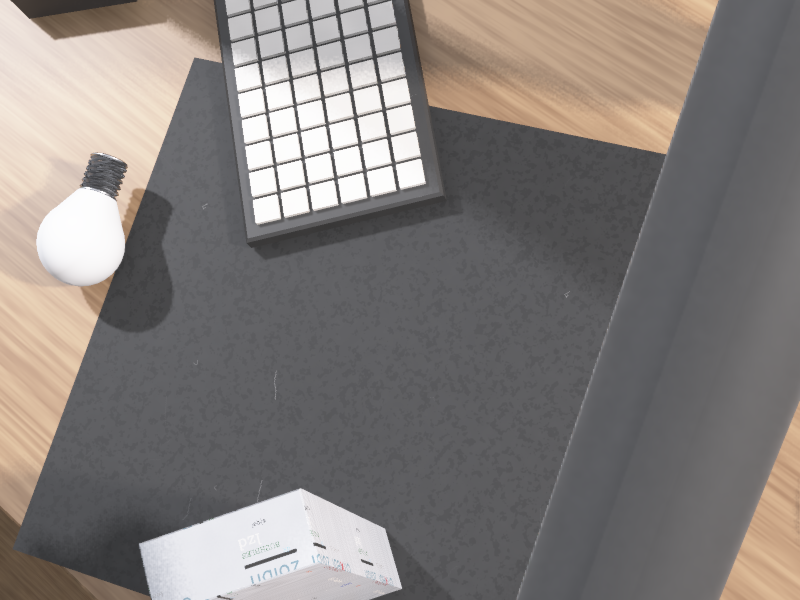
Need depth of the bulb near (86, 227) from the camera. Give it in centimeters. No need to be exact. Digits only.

82

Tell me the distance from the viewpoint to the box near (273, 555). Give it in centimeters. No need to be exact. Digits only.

62

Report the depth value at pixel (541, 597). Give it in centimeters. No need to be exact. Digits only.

38

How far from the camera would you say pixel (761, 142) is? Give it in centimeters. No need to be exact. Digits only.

32

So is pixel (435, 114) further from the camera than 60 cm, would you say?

yep

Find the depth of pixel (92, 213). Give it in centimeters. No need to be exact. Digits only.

83

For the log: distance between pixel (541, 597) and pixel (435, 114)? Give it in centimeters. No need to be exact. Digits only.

52

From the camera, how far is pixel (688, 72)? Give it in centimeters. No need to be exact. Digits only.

82

